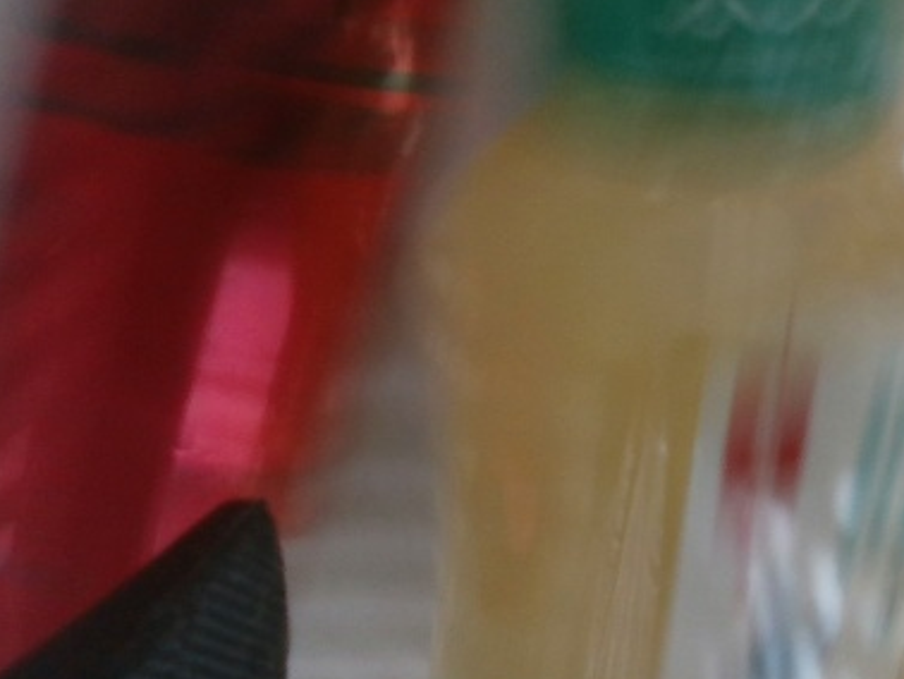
The TCP must translate sideways to align with the slim red can at (180,223), by 7.5 centimeters left.
The gripper's remaining advance to be level with the slim red can at (180,223) is 8.2 centimeters.
Judging by the wrist camera, the tool tip reaches alignment with the slim red can at (180,223) by moving up.
